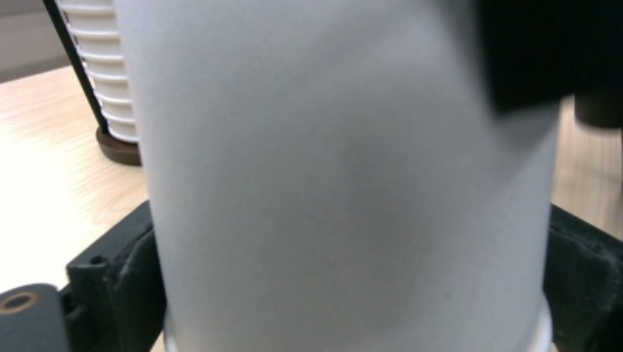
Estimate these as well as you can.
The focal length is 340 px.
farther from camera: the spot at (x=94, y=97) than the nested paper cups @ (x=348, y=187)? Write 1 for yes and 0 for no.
1
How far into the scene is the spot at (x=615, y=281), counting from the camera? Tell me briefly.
Roughly 5.9 cm.
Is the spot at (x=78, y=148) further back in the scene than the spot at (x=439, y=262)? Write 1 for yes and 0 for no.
1
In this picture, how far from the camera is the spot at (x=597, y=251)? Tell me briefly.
I'd say 6.2 cm.
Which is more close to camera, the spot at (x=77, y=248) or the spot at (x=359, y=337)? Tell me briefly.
That's the spot at (x=359, y=337).
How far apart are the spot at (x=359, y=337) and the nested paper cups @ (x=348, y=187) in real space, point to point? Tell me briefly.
The distance is about 2.5 cm.
